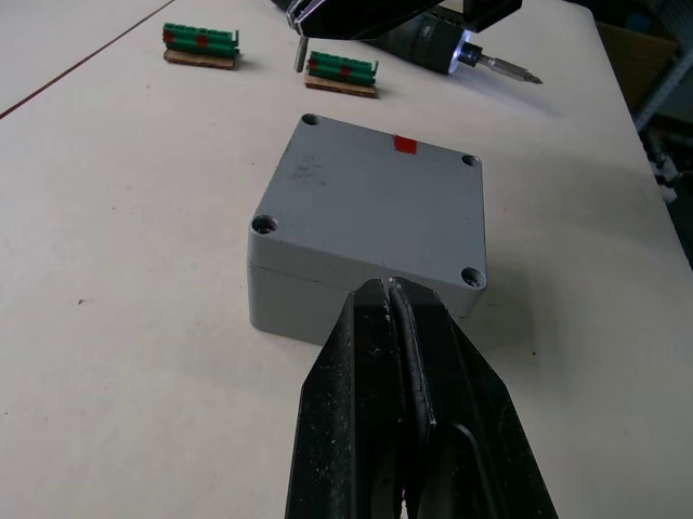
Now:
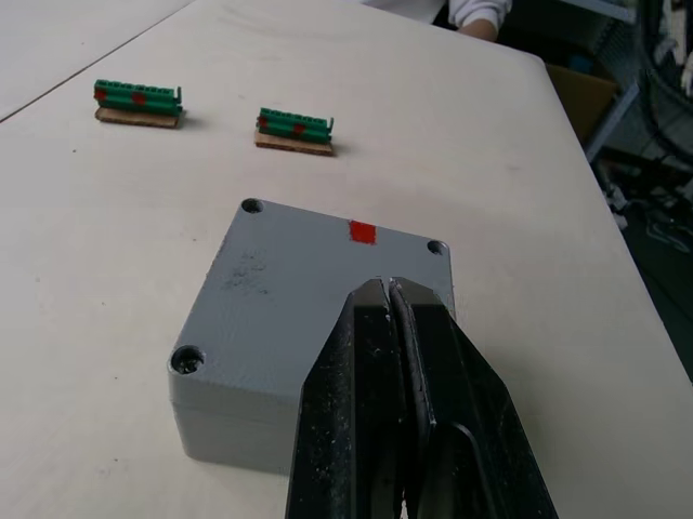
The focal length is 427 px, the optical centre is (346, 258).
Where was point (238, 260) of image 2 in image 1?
[301, 159]
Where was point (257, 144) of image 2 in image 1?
[306, 85]
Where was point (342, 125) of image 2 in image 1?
[385, 72]
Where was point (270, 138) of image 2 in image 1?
[318, 80]
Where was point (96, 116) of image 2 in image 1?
[164, 57]
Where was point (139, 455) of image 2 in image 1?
[215, 322]
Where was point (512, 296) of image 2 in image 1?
[540, 226]
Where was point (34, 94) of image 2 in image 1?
[110, 37]
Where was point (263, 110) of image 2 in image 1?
[313, 53]
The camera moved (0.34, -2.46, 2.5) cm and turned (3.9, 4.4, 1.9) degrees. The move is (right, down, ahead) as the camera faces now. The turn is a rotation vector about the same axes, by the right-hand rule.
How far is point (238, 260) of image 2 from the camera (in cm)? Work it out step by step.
Same point in image 1: (301, 159)
Lens distortion: small
Corrected for the turn = (301, 159) rotated by (-3.9, -4.4, -1.9) degrees = (266, 190)
Disparity in y = 190 - 260 = -70 px
Pixels from centre = 190 - 258 = -68 px
Depth = (focal length * move down - pixels from centre * move ahead) / disparity = (427 * (-2.46) - (-68) * 2.5) / (-70) = (-1050.42 - (-170)) / (-70) = -880.42 / (-70) = 12.6 cm
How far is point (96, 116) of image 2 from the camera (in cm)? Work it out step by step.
Same point in image 1: (164, 57)
Lens distortion: small
Corrected for the turn = (164, 57) rotated by (-3.9, -4.4, -1.9) degrees = (124, 92)
Disparity in x = 124 - 96 = 28 px
Pixels from centre = 124 - 346 = -222 px
Depth = (focal length * move right - pixels from centre * move ahead) / disparity = (427 * 0.34 - (-222) * 2.5) / 28 = (145.18 - (-555)) / 28 = 700.18 / 28 = 25.0 cm
